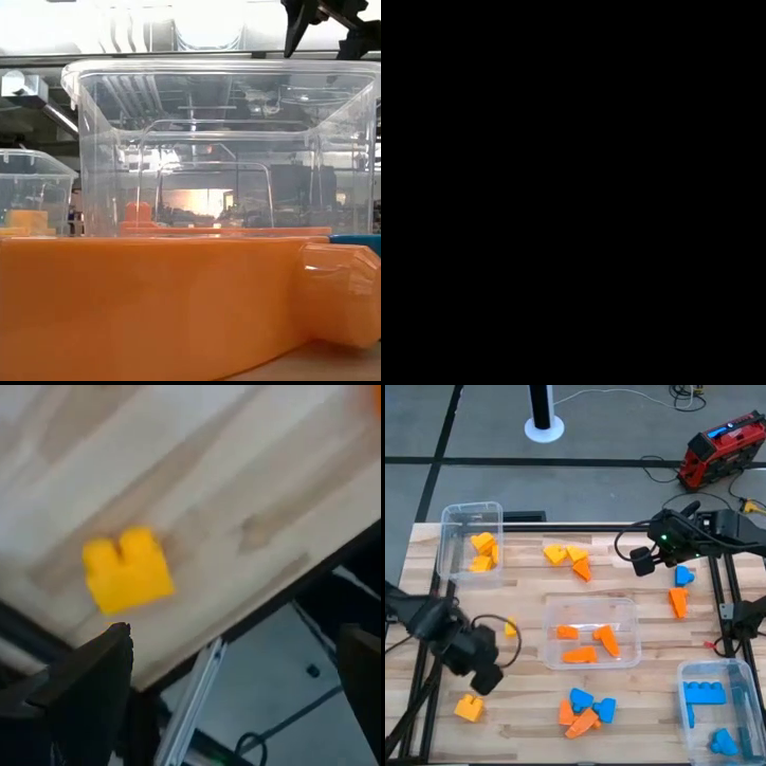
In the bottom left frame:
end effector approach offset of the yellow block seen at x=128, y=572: 6 in.
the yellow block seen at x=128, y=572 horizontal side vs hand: Left.
